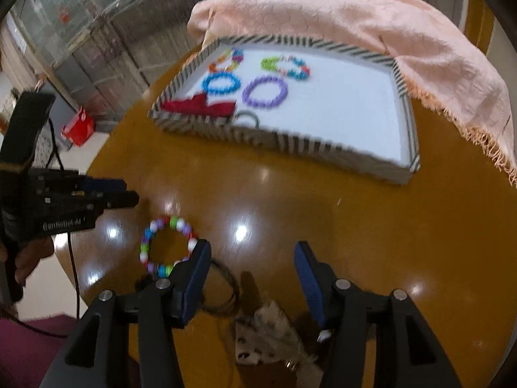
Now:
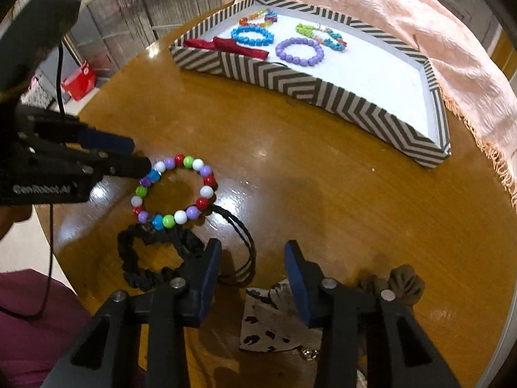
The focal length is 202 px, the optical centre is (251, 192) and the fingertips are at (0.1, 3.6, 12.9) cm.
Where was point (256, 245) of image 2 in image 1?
[239, 282]
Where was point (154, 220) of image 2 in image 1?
[159, 270]
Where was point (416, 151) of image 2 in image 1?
[381, 173]
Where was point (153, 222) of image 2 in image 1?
[159, 271]
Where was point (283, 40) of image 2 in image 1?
[249, 83]
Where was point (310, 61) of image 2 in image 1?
[275, 101]
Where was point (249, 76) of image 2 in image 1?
[218, 134]
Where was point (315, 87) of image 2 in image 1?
[273, 138]
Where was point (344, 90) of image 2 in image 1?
[298, 139]
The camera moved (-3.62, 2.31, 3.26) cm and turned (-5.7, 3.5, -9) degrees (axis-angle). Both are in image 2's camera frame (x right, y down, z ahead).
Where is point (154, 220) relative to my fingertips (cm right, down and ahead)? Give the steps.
In image 1: (159, 270)
Lens distortion: too large to triangulate
Depth by eye ≈ 13.3 cm
Right of the camera ≈ -7.0 cm
Down from the camera ≈ 2.0 cm
Offset = (right, down, depth) - fingertips = (-7.0, 2.0, 13.3) - (0.1, 3.6, 12.9) = (-7.1, -1.6, 0.4) cm
Would the fingertips close on that exact spot? no
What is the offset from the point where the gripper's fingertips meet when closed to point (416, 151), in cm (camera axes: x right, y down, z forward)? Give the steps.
In image 1: (381, 173)
Lens distortion: too large to triangulate
Depth by eye ≈ 14.2 cm
Right of the camera ≈ 15.8 cm
Down from the camera ≈ -3.9 cm
Offset = (right, down, depth) - fingertips = (15.8, -3.9, 14.2) - (0.1, 3.6, 12.9) = (15.7, -7.5, 1.3) cm
Would the fingertips close on that exact spot? no
